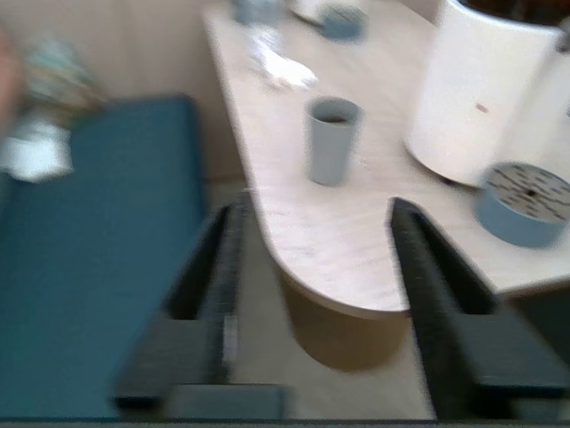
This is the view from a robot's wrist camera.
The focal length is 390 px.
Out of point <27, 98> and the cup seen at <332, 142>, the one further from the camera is point <27, 98>.
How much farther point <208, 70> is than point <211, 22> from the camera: 0.31 m.
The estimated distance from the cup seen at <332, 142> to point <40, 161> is 0.98 m.
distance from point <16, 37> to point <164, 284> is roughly 1.00 m
